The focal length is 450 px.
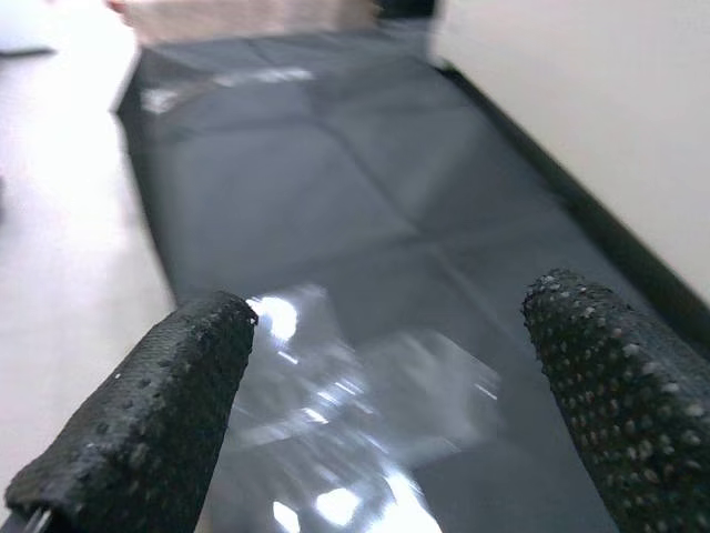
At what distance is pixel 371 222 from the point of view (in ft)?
0.99

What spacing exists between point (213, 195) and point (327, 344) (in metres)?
0.17

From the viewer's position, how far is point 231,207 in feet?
1.04

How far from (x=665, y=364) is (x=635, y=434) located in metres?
0.01

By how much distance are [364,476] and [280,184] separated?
0.23 metres

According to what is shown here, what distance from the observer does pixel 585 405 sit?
2.99 inches

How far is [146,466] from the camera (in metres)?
0.06

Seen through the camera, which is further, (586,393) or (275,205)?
(275,205)

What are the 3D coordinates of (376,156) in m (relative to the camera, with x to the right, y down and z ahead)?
(0.015, -0.091, 0.375)

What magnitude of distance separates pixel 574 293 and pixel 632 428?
0.03m

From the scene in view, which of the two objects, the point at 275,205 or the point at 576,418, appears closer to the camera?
the point at 576,418

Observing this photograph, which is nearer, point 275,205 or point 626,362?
point 626,362

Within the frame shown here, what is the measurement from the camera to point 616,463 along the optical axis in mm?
68

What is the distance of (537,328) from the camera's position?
0.305ft

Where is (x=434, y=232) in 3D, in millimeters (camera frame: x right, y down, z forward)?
(49, -21, 294)

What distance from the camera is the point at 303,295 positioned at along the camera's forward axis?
248 millimetres

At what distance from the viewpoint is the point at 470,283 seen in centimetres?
25.6

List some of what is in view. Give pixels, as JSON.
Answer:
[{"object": "clear plastic film", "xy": [366, 400]}]
